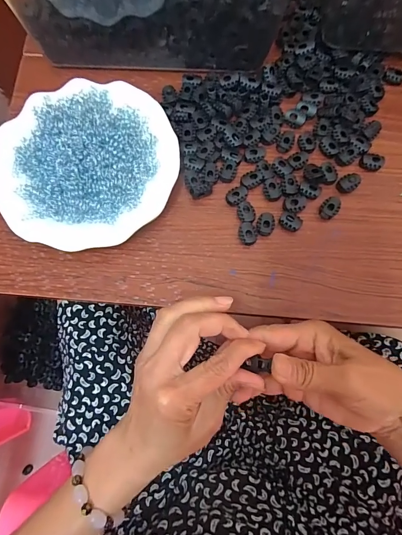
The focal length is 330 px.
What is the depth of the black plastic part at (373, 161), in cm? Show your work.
Edges: (358, 162), (384, 162)
True span ≈ 2.7 cm
Span in pixels = 384 - 358 = 26 px
Distance from the camera = focal length * true span / span in pixels = 330 * 2.7 / 26 = 34.3 cm
